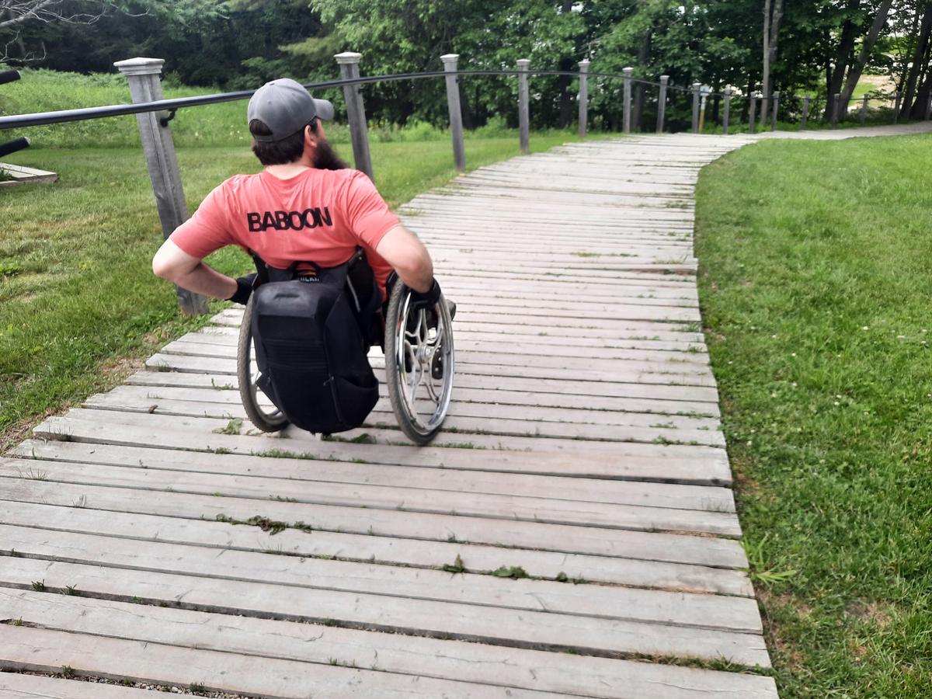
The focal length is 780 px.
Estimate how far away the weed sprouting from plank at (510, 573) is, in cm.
236.9
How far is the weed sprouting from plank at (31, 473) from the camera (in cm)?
294.1
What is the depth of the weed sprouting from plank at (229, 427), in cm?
325.2
